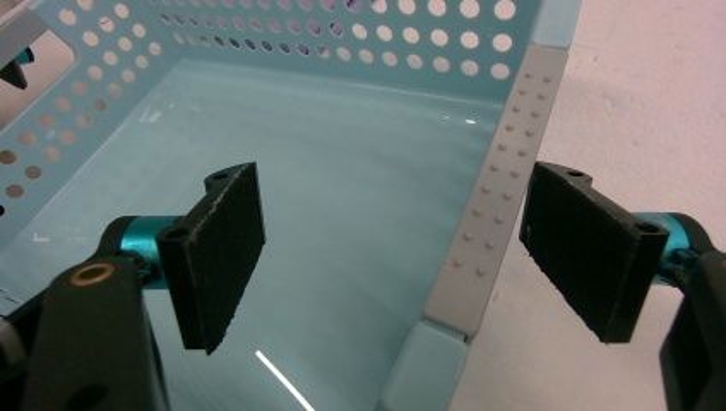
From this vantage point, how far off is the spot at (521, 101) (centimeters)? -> 9.6
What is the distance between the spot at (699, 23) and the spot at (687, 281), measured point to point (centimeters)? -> 19.9
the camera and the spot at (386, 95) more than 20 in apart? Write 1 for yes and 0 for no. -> 0
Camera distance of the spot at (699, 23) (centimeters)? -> 19.2
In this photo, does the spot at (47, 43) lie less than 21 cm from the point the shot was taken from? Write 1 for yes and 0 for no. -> 0
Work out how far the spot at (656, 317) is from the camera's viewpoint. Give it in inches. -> 5.1
